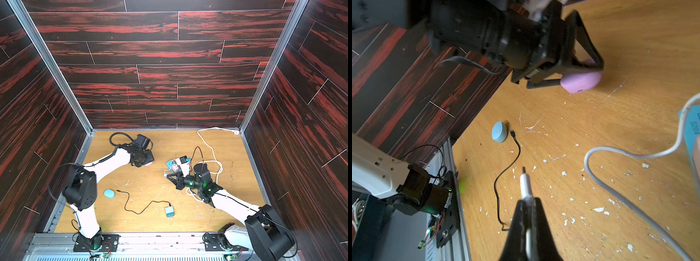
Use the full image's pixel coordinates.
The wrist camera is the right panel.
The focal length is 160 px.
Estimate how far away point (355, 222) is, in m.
0.585
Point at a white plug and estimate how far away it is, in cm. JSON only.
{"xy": [526, 183], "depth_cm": 10.2}
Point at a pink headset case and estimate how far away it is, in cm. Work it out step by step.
Pixel: (582, 81)
Opposite edges: (561, 85), (599, 80)
Size in pixels = sqrt((599 - 561)^2 + (85 - 80)^2) = 38 px
Physical size ≈ 5.5 cm
Depth = focal length * physical size / size in pixels = 160 * 5.5 / 38 = 23.2 cm
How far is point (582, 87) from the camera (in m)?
0.240
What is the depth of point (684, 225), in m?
0.162
